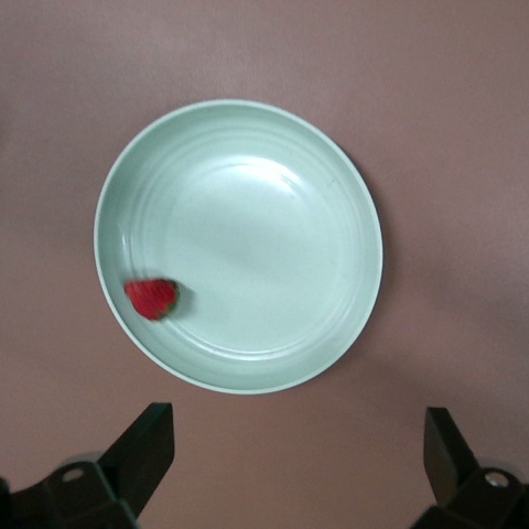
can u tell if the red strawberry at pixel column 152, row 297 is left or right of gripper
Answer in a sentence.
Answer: The answer is left.
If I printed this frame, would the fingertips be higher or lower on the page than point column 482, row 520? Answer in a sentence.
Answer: The fingertips are higher in the frame.
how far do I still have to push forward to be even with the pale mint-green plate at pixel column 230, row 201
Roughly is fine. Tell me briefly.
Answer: Something like 6 in.
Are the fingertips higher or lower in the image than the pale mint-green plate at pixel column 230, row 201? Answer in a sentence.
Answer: The fingertips are lower in the image.
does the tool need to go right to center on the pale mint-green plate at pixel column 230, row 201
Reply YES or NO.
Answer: NO.
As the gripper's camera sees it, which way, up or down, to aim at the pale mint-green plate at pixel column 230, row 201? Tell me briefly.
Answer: Should be up.
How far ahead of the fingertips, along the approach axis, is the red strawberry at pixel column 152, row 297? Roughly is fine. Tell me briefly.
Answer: Approx. 5 in.
